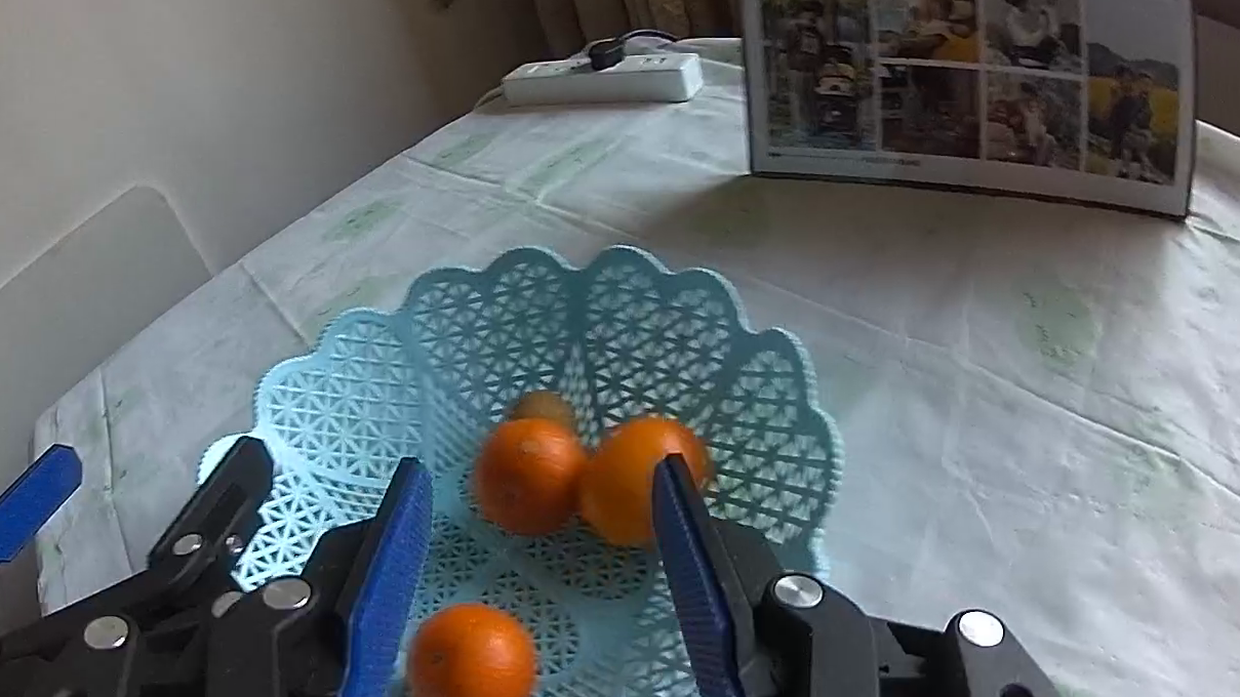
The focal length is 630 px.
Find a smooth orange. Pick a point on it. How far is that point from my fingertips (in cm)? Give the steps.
Where the fingertips would meet: at (547, 484), depth ≈ 12.9 cm
Smooth orange: at (527, 469), depth ≈ 19.9 cm
Forward = object depth - fingertip depth = 19.9 - 12.9 = 7.0 cm
Right of the fingertips ≈ -0.6 cm
Down from the fingertips ≈ 1.5 cm
Distance = sqrt(forward^2 + right^2 + down^2) = sqrt(7.0^2 + (-0.6)^2 + 1.5^2) = 7.2 cm
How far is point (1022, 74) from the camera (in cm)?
25.7
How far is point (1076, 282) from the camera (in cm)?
22.5
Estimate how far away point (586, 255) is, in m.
0.356
